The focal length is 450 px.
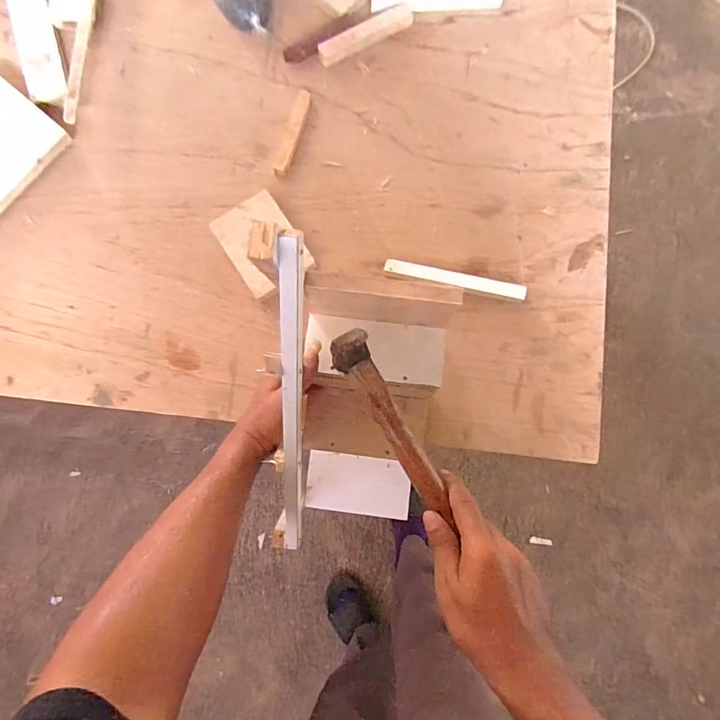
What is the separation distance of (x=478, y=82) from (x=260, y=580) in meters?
1.18

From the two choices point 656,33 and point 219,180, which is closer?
point 219,180

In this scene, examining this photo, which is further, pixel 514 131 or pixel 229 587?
pixel 229 587

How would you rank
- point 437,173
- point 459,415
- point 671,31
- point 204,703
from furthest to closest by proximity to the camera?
point 671,31, point 204,703, point 437,173, point 459,415

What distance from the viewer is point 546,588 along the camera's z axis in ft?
3.91

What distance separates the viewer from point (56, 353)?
56.1 centimetres

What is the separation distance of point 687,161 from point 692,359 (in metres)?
0.56

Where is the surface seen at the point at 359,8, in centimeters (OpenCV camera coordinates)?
(-0.3, -48.6, 65.7)

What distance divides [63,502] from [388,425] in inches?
46.20

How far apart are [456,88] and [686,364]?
1061 mm

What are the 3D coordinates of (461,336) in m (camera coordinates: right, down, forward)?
(0.127, -0.028, 0.582)

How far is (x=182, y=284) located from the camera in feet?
1.93

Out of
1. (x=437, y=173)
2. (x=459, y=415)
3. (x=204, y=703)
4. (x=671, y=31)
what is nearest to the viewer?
(x=459, y=415)

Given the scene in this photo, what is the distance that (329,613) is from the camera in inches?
45.71

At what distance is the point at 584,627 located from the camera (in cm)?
116.3

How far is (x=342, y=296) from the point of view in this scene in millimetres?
432

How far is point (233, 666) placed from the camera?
3.678 feet

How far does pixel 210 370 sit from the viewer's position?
57.1cm

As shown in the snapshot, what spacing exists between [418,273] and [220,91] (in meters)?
0.38

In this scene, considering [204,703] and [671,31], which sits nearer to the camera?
[204,703]

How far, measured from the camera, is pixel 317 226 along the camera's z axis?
0.61 meters

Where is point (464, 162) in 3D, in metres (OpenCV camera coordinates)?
(0.137, -0.262, 0.631)

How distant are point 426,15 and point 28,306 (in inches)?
26.44
